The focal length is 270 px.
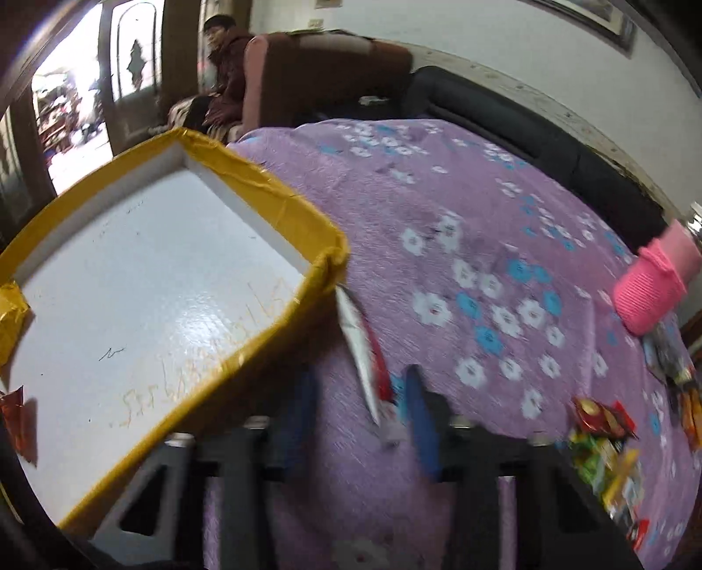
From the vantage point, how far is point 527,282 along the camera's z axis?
0.188 m

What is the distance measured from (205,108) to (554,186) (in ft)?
5.698

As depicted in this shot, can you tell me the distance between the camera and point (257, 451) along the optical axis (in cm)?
6.4

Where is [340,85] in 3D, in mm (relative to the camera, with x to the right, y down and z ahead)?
(-89, -1077, 1024)

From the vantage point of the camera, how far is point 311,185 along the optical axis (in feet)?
0.657

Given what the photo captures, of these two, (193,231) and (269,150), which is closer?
(193,231)

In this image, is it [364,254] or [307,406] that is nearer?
[307,406]

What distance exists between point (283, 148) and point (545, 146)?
1238 mm

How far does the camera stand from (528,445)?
6.4cm

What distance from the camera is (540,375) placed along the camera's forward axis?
150 mm

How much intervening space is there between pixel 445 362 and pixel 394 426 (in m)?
0.049

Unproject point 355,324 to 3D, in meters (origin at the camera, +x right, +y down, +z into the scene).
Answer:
(-0.001, 0.010, 0.117)

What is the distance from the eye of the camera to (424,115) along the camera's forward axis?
3.691 ft

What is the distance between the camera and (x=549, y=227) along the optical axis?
0.924ft

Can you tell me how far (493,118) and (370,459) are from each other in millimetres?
1408

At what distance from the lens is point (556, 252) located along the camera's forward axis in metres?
0.248

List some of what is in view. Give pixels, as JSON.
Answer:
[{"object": "bottle", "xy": [653, 285]}, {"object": "silver-and-red snack packet", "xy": [363, 355]}]

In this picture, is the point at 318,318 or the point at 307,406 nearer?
the point at 307,406
